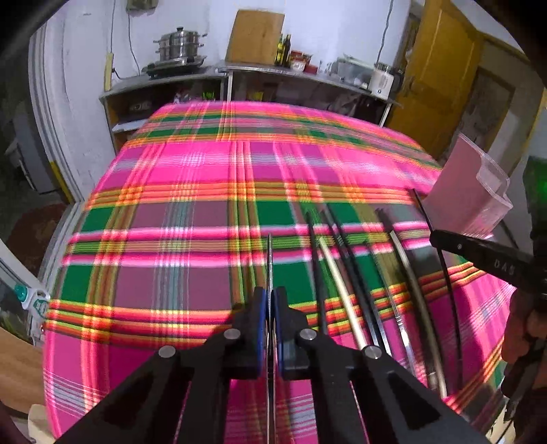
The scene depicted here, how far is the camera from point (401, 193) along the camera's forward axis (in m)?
0.277

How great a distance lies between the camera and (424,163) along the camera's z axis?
409 mm

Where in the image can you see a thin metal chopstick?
(269, 253)

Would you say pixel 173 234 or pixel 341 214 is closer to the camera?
pixel 173 234

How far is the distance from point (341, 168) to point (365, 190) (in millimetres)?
50

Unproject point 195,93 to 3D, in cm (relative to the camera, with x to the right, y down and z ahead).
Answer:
(-41.9, -80.5, 90.5)

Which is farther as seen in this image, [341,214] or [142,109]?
[142,109]

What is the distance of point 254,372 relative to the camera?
0.067 meters

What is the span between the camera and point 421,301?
16.8 centimetres

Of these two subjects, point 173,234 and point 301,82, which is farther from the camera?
point 301,82

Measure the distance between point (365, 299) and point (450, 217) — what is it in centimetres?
20.1

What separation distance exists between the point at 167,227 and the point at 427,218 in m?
0.347

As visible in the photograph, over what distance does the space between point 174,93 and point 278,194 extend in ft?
3.868

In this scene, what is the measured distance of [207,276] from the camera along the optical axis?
0.158 m

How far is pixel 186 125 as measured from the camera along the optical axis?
1.042 ft

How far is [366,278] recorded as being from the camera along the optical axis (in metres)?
0.177

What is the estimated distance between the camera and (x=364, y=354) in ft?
0.207

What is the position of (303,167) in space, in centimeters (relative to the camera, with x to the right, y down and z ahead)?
(4.3, -9.5, 26.8)
